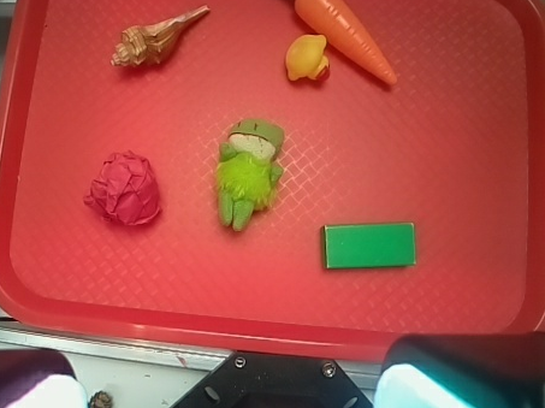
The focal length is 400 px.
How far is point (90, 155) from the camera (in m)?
0.300
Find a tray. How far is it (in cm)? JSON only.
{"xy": [454, 285], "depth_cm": 28.6}
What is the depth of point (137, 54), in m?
0.292
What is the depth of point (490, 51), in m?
0.300
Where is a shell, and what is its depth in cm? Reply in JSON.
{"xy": [154, 41], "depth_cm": 29.2}
